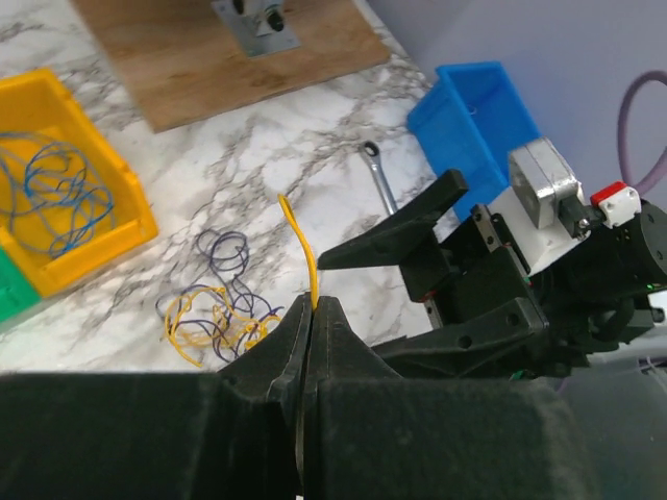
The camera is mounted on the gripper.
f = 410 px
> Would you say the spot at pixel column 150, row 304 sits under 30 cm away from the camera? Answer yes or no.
no
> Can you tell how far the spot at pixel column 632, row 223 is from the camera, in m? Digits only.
0.257
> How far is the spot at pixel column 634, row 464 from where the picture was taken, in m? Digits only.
0.660
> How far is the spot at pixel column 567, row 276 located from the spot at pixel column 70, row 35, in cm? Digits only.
59.5
